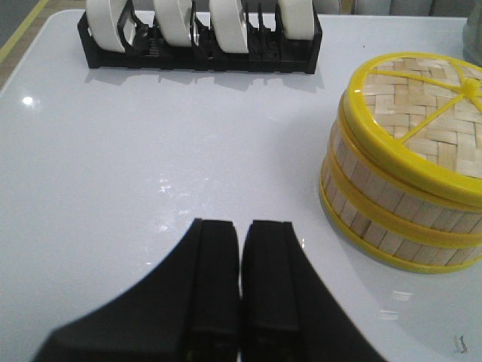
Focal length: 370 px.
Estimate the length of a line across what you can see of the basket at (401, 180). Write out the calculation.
Actual size ≈ 24.6 cm
Edges: (400, 53), (400, 267)
Apparent size = 267 - 53 = 214 px
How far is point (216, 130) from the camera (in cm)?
55.7
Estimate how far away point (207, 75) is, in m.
0.65
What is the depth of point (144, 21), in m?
0.76
